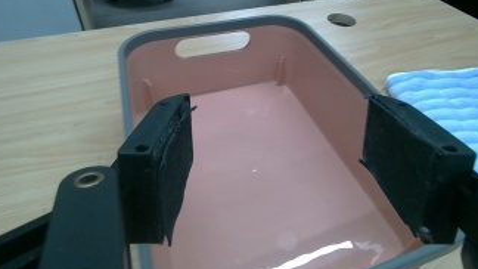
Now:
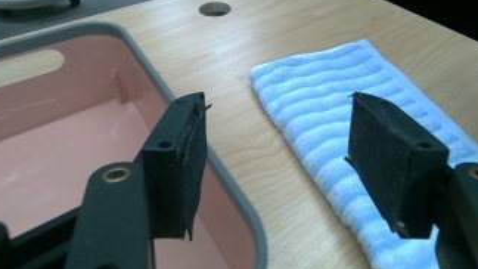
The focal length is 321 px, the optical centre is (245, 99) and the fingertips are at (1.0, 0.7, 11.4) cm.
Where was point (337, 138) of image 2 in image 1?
[475, 143]
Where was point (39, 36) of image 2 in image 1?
[240, 20]
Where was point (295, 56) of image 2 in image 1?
[428, 71]
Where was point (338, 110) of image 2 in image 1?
[474, 122]
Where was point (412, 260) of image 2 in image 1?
out of view
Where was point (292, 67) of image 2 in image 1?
[426, 79]
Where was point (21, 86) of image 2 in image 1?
[215, 57]
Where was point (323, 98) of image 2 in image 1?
[458, 110]
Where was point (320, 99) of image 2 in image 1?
[456, 110]
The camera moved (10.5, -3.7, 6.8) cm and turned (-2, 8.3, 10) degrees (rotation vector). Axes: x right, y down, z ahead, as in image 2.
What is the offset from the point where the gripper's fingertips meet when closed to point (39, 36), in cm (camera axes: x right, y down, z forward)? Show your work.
In image 1: (240, 20)
Lens distortion: small
Corrected for the turn = (240, 20) rotated by (2, -8.3, -10) degrees = (178, 13)
Shift in x = 178 - 39 = 139 px
Pixels from centre = 178 - 245 = -67 px
Depth = (focal length × move right - pixels from centre × move ahead) / shift = (321 × 10.5 - (-67) × 6.8) / 139 = (3370.5 - (-455.6)) / 139 = 3826.1 / 139 = 27.5 cm
Right of the camera ≈ -17.8 cm
Down from the camera ≈ -5.5 cm
From the fingertips = (right, down, depth) - fingertips = (-17.8, -5.5, 27.5) - (1.0, 0.7, 11.4) = (-18.8, -6.2, 16.1) cm
Is that point where the fingertips would close? no
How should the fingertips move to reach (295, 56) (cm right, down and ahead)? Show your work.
In image 1: (428, 71)
Lens distortion: small
Corrected for the turn = (428, 71) rotated by (2, -8.3, -10) degrees = (364, 36)
Shift in x = 364 - 295 = 69 px
Pixels from centre = 364 - 245 = 119 px
Depth = (focal length × move right - pixels from centre × move ahead) / shift = (321 × 10.5 - 119 × 6.8) / 69 = (3370.5 - 809.2) / 69 = 2561.3 / 69 = 37.1 cm
Right of the camera = (x - centre x) × depth / focal length = (295 - 245) × 37.1 / 321 = 5.8 cm
Down from the camera = (y - centre y) × depth / focal length = (56 - 99) × 37.1 / 321 = -5.0 cm
From the fingertips = (right, down, depth) - fingertips = (5.8, -5.0, 37.1) - (1.0, 0.7, 11.4) = (4.8, -5.7, 25.7) cm
Is that point where the fingertips would close? no
